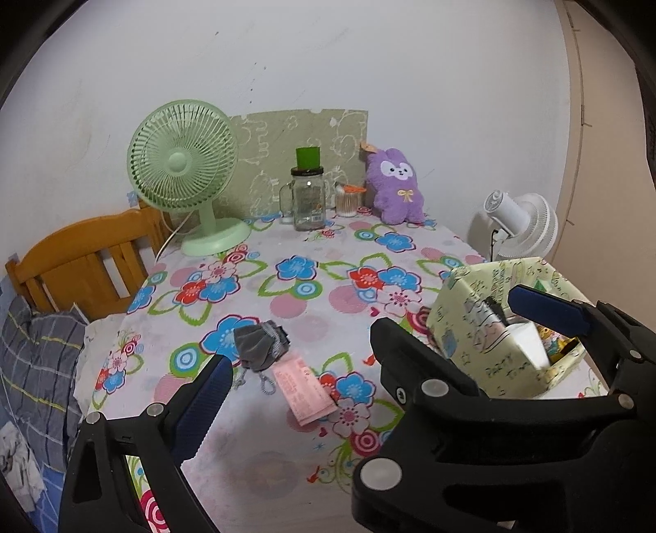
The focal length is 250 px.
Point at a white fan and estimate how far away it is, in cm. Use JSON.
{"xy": [521, 222], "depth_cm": 62.8}
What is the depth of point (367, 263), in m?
0.44
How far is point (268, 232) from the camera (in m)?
0.56
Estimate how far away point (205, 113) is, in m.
0.31
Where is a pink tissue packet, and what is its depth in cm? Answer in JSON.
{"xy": [304, 390], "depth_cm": 23.5}
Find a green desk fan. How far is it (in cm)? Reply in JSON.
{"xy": [185, 164], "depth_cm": 33.4}
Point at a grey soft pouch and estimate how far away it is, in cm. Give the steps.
Location: (263, 347)
Edge pixels: (256, 323), (269, 367)
Size in pixels = sqrt((269 - 256)**2 + (367 - 323)**2) = 46 px
Real size ~ 5.0 cm
Distance from the camera = focal length * real size / size in pixels = 250 * 5.0 / 46 = 27.2 cm
